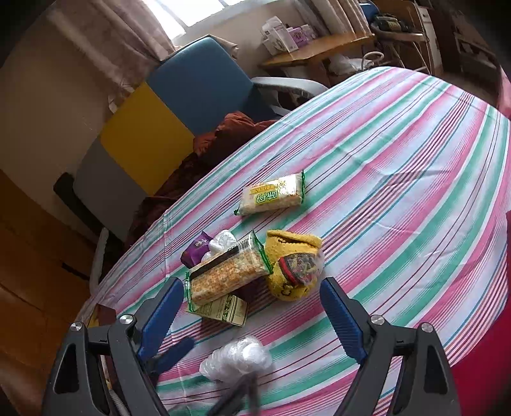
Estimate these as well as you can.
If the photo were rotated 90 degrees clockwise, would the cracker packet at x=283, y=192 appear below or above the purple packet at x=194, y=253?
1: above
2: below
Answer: 2
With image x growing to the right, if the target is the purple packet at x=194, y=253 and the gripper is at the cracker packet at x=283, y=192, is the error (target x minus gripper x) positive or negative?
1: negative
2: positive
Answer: 1
